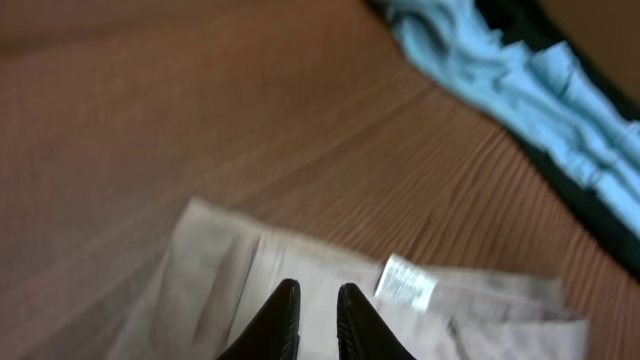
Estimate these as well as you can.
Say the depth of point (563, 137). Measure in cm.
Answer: 37.4 cm
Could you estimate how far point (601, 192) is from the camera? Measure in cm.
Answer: 35.3 cm
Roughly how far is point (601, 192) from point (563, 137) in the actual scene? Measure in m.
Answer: 0.072 m
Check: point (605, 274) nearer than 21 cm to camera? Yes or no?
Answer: no
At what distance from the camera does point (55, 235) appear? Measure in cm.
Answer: 16.1 cm
